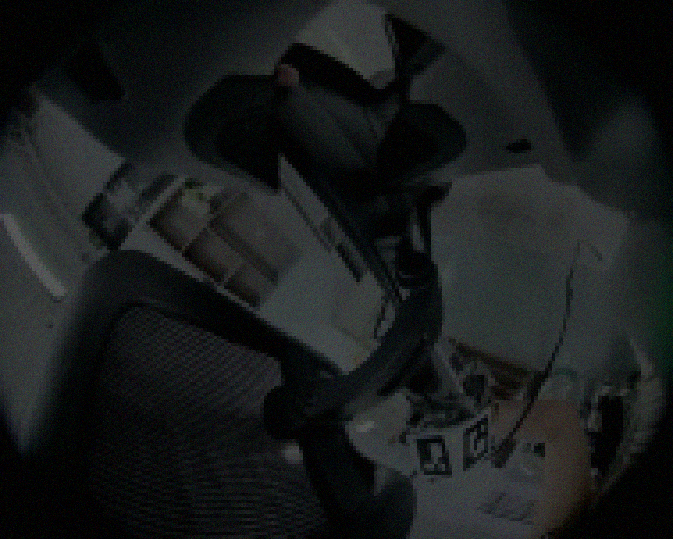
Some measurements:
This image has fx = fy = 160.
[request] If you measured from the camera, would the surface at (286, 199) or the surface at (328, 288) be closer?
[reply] The surface at (286, 199)
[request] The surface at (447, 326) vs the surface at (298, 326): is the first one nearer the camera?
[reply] No
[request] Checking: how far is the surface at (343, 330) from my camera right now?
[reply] Approx. 1.50m
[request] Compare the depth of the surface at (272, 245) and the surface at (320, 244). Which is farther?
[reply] The surface at (272, 245)
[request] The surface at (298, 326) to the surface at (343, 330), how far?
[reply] Approx. 0.44m
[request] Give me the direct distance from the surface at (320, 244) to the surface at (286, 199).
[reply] Approx. 0.32m
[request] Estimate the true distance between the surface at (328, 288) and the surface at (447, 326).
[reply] Approx. 1.61m
